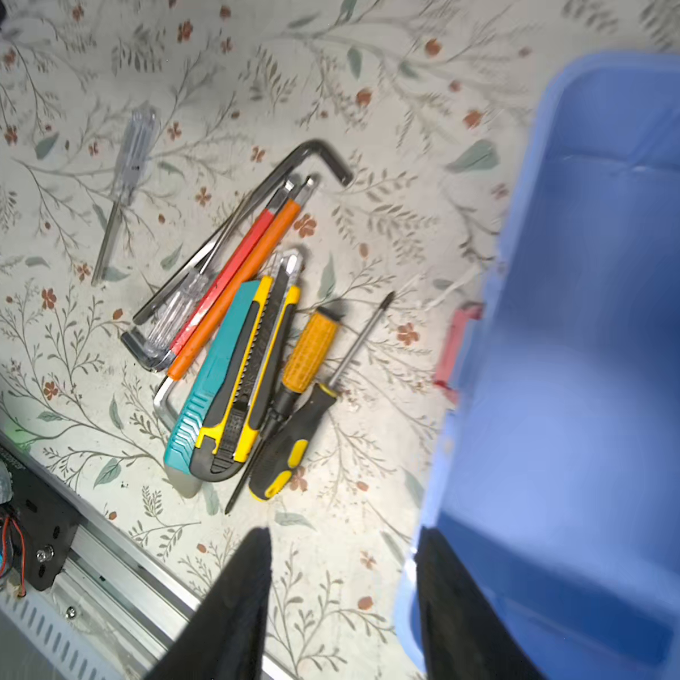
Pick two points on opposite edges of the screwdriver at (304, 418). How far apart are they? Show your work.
True span ≈ 13.7 cm
Edge pixels: (255, 496), (371, 316)
Apparent span = √((371 − 255)² + (496 − 316)²) = 214 px
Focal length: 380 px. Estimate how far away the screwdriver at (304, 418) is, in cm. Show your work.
Distance from the camera = focal length × true span / apparent span = 380 × 13.7 / 214 = 24.3 cm
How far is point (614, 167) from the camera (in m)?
0.22
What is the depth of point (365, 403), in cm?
26.1
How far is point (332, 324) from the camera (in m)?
0.25
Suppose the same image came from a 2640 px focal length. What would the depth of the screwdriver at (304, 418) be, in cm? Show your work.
Distance from the camera = focal length × true span / apparent span = 2640 × 13.7 / 214 = 169.0 cm
